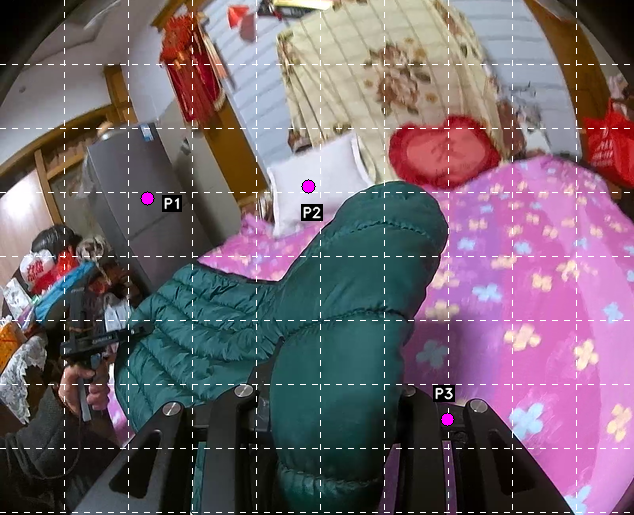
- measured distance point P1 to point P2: 112.5 centimetres
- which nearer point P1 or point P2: Point P2
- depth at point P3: 6.6 centimetres
